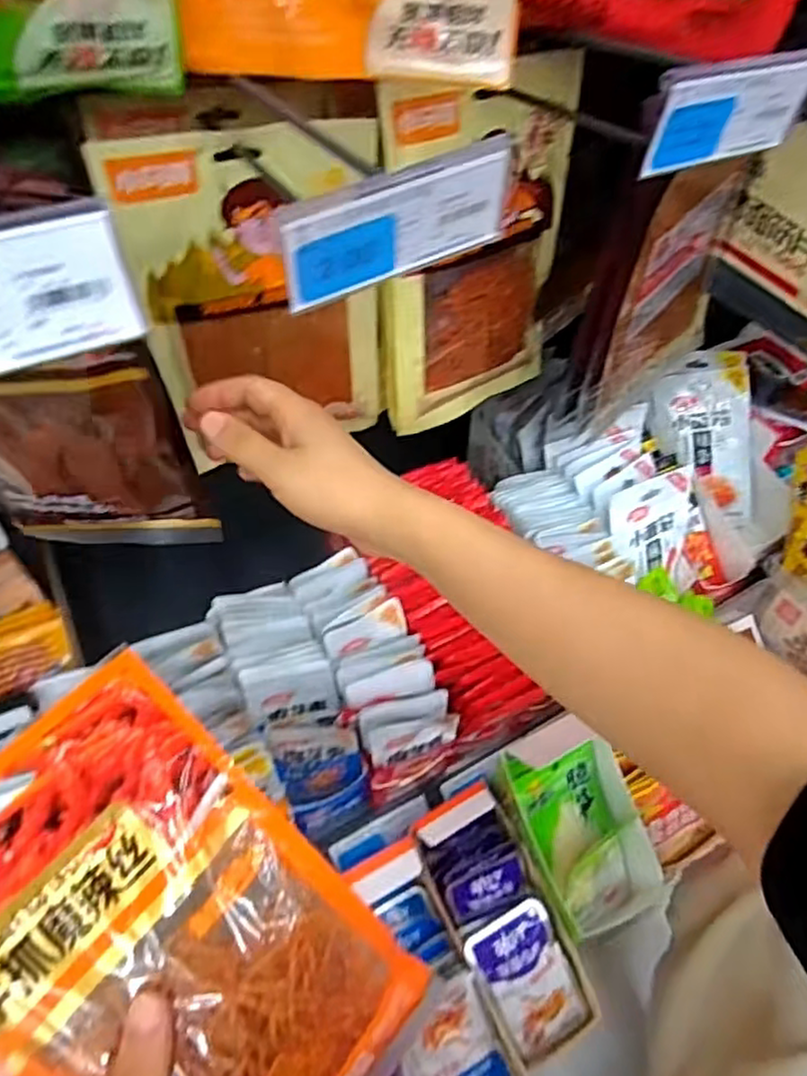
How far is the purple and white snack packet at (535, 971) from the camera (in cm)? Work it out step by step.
Endpoints: (496, 917), (565, 1042)
Real size ≈ 11.2 cm
Size in the image = sqrt((565 - 496)^2 + (1042 - 917)^2) = 143 px
Focal length ≈ 700 px
Distance = focal length * real size / size in the image = 700 * 11.2 / 143 = 54.8 cm
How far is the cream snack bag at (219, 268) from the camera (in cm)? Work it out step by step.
Endpoints: (181, 132), (181, 411)
Real size ≈ 19.4 cm
Size in the image = 411 - 132 = 279 px
Distance = focal length * real size / size in the image = 700 * 19.4 / 279 = 48.7 cm
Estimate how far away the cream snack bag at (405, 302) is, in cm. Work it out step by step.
Endpoints: (434, 84), (439, 427)
Real size ≈ 26.1 cm
Size in the image = sqrt((439 - 434)^2 + (427 - 84)^2) = 343 px
Distance = focal length * real size / size in the image = 700 * 26.1 / 343 = 53.3 cm
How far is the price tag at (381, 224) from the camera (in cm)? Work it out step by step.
Endpoints: (283, 263), (509, 185)
Real size ≈ 9.3 cm
Size in the image = sqrt((509 - 283)^2 + (263 - 185)^2) = 239 px
Distance = focal length * real size / size in the image = 700 * 9.3 / 239 = 27.2 cm
